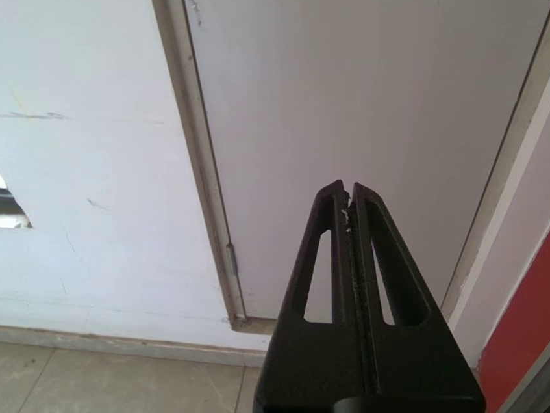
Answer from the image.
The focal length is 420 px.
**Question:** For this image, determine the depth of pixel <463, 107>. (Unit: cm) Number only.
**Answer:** 69.0

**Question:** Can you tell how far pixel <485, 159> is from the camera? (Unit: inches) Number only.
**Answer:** 29.4

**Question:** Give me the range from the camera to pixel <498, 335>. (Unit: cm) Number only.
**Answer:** 97.8

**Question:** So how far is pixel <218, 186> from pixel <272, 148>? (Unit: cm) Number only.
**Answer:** 15.4

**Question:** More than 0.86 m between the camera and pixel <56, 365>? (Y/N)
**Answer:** Y

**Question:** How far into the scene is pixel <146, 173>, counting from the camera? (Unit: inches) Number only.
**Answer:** 34.0

